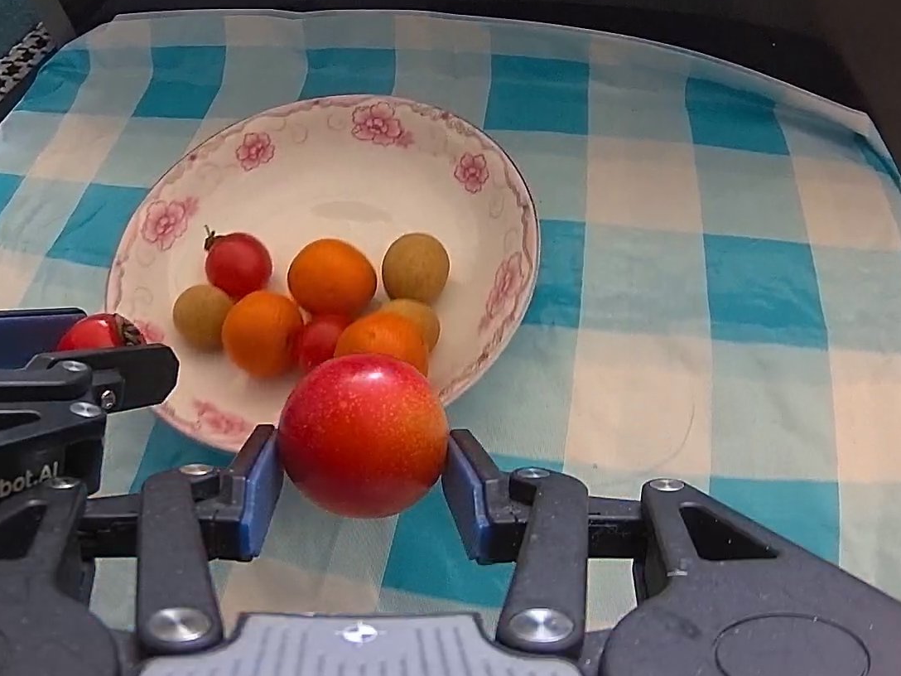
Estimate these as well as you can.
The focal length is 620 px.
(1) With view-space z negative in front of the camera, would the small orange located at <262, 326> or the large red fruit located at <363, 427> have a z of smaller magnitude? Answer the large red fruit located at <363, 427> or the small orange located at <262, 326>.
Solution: the large red fruit
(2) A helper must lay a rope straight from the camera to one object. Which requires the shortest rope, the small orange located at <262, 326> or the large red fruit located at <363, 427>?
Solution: the large red fruit
